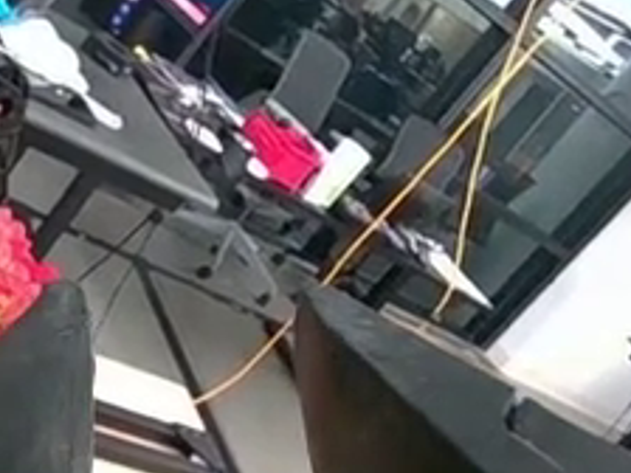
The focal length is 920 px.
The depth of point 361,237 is 318 centimetres.
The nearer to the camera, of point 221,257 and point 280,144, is point 280,144.
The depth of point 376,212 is 324 centimetres.
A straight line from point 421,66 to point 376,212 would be 155 centimetres long.
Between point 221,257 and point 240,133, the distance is 138 centimetres.
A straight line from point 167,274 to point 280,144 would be 118 centimetres long.
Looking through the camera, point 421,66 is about 457 centimetres away.
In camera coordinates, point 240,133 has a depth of 292 centimetres.
